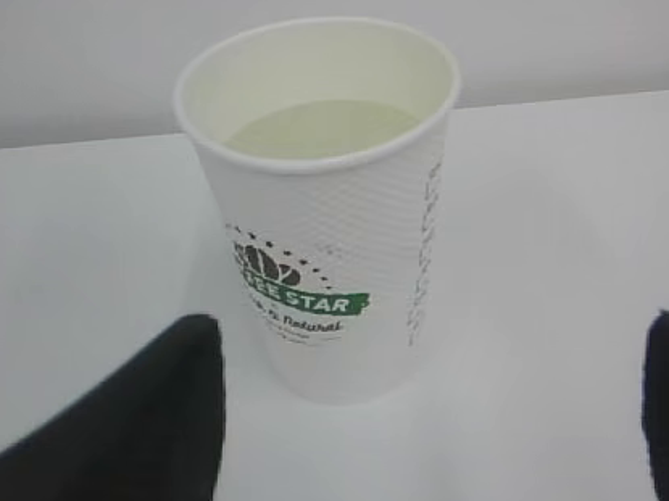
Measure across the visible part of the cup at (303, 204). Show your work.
Real span ≈ 12.7 cm
Opposite edges: (283, 380), (326, 18)
Span in pixels = sqrt((326 - 283)^2 + (380 - 18)^2) = 365 px
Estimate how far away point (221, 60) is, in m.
0.252
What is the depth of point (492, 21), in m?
0.424
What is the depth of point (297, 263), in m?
0.227
